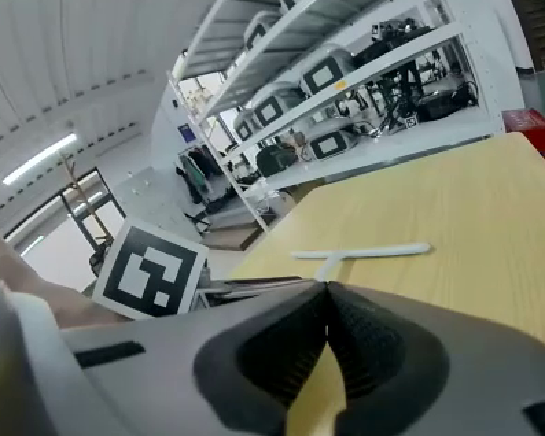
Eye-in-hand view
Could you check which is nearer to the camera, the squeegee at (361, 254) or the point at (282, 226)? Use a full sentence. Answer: Between the squeegee at (361, 254) and the point at (282, 226), the one closer to the camera is the squeegee at (361, 254).
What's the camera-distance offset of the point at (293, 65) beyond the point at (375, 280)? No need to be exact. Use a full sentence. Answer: The point at (293, 65) sits deeper in the scene than the point at (375, 280), by 118 centimeters.
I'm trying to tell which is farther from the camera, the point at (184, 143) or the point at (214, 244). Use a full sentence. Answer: Comparing the point at (214, 244) and the point at (184, 143), the more distant object is the point at (184, 143).
